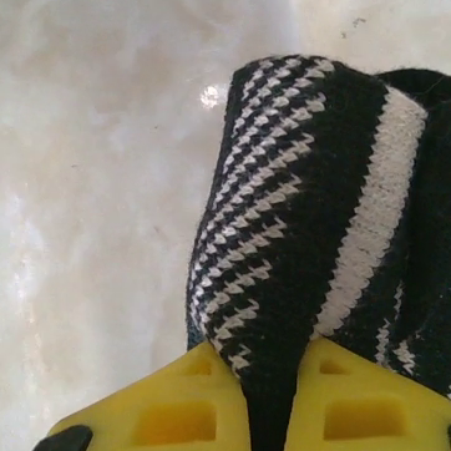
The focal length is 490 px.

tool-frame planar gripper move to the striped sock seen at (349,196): right: 1.7 cm and up: 3.3 cm
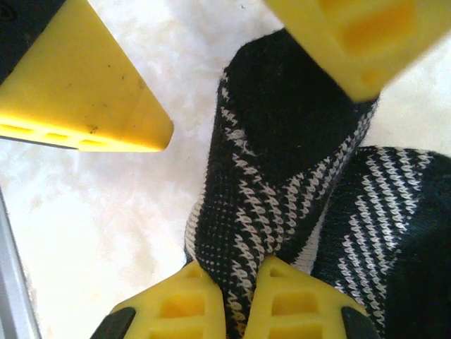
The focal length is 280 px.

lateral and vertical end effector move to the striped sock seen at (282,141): right: 1.6 cm and up: 4.6 cm
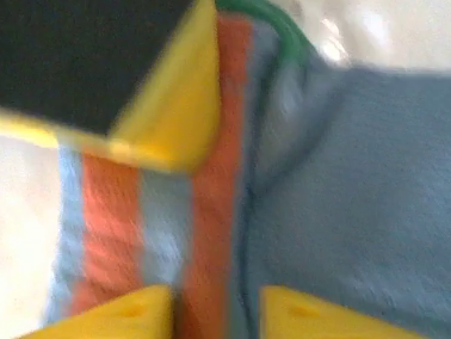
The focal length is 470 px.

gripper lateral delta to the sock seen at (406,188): right: 4.2 cm
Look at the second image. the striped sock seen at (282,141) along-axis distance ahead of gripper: 0.7 cm
